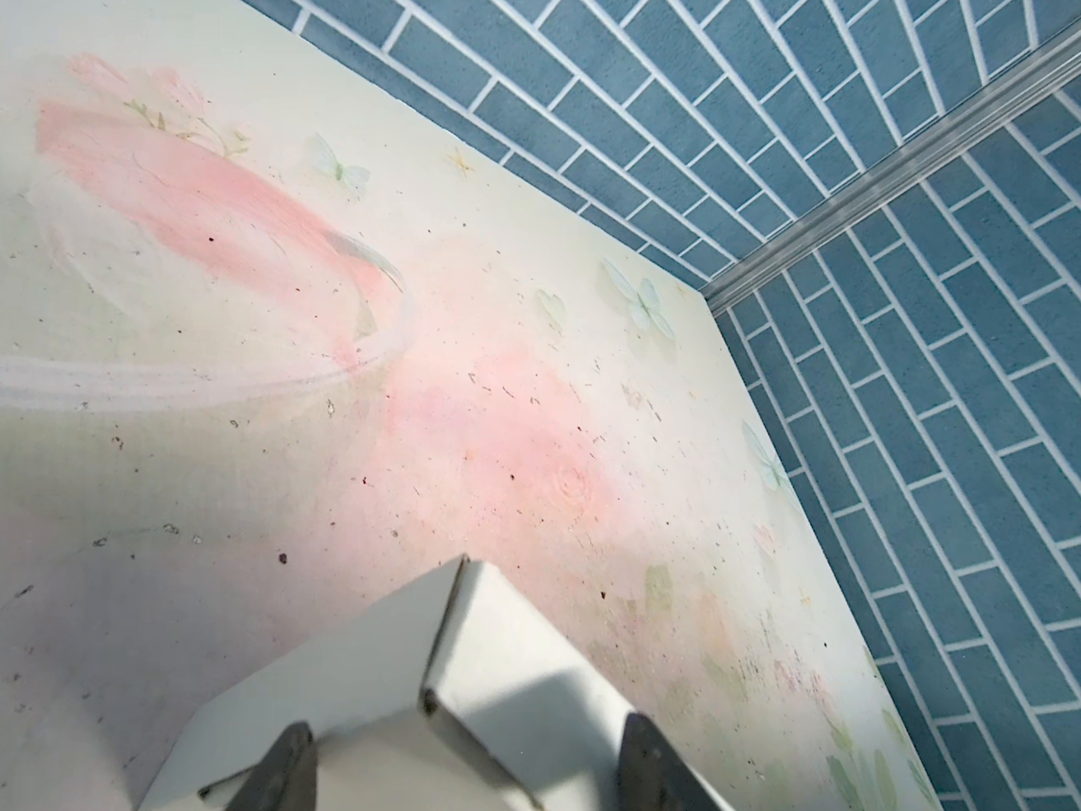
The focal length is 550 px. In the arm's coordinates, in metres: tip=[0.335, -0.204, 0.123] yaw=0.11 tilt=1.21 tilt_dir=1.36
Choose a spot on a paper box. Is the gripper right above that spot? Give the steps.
Paper box: pixel (377, 695)
Going straight down, the gripper lands at: (456, 743)
Error right in the picture: about -0.018 m
Error up in the picture: about 0.005 m
Picture right, in the arm's axes = (cos(yaw), sin(yaw)) = (cos(0.11), sin(0.11)) = (0.994, 0.110)
Picture up, in the arm's axes = (-sin(yaw), cos(yaw)) = (-0.110, 0.994)
Move = error right * picture right + error up * picture up = -0.018 * (0.994, 0.110) + 0.005 * (-0.110, 0.994) = (-0.018, 0.003) m
Target = tip + move = (0.335, -0.204) + (-0.018, 0.003) = (0.317, -0.201) m
Length of the move = sqrt((-0.018)^2 + 0.003^2) = 0.018 m
Lined up (within 0.02 m)? 0.018 < 0.02, so yes
